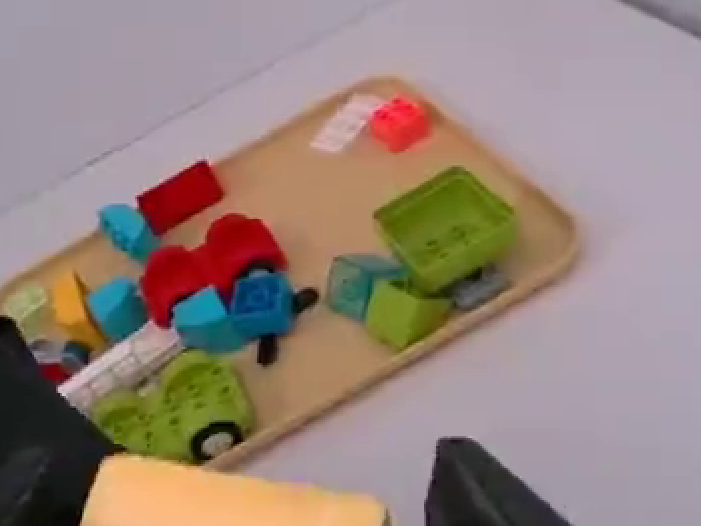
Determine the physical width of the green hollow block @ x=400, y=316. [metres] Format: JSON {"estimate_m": 0.04}
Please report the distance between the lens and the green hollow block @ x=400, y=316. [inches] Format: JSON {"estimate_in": 17}
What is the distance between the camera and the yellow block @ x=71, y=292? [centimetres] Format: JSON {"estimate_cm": 55}
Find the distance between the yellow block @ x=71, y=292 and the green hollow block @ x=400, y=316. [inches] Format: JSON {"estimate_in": 9}
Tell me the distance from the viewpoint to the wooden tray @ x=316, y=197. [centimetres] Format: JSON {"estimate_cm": 57}
